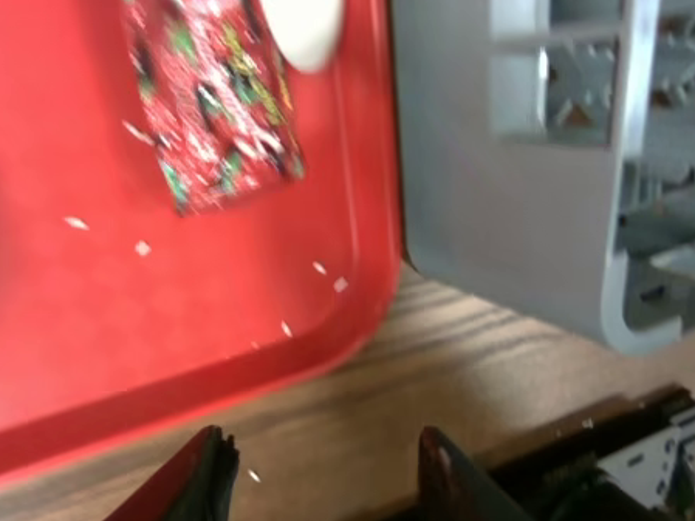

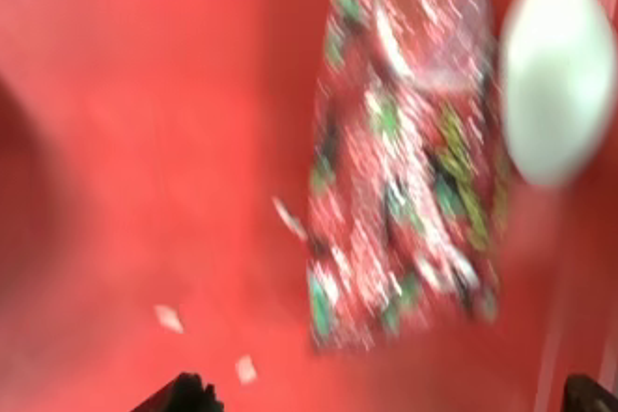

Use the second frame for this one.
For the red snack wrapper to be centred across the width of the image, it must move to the left.
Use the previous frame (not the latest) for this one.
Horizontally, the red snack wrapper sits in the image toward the left.
